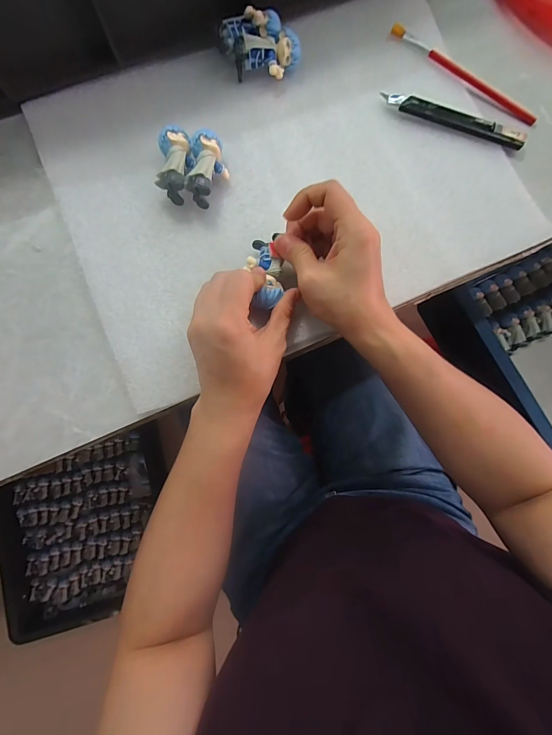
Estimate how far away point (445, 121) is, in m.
0.32
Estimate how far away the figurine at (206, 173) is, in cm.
29.6
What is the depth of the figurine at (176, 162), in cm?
29.7
